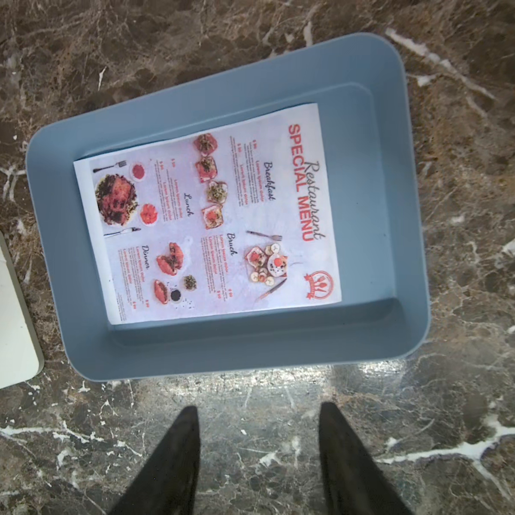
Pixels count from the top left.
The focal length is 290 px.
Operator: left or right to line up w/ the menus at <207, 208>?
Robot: left
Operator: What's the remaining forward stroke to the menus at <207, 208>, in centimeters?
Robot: 16
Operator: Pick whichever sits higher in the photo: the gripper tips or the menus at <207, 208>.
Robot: the menus at <207, 208>
